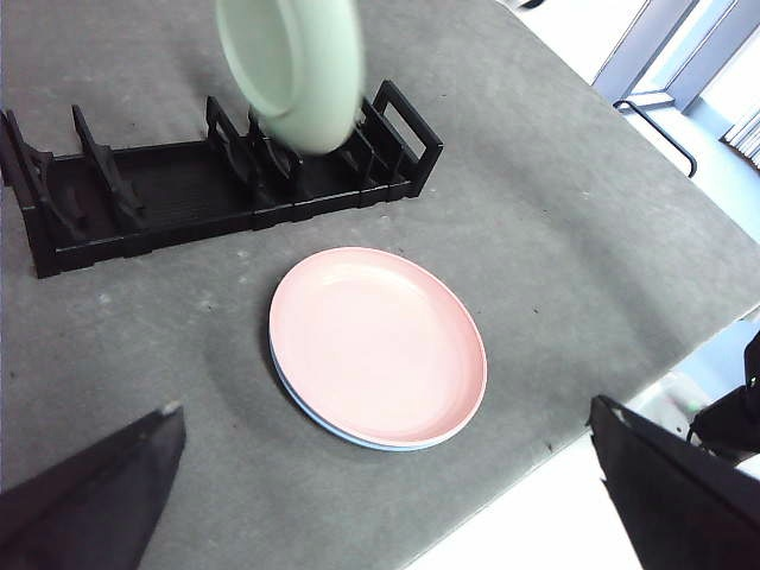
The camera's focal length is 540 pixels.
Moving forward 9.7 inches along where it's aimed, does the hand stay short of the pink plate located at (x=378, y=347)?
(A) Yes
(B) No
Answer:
(A) Yes
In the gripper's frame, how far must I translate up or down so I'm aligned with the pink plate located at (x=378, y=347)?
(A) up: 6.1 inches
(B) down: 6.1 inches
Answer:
(B) down: 6.1 inches
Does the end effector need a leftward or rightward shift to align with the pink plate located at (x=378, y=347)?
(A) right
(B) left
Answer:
(B) left
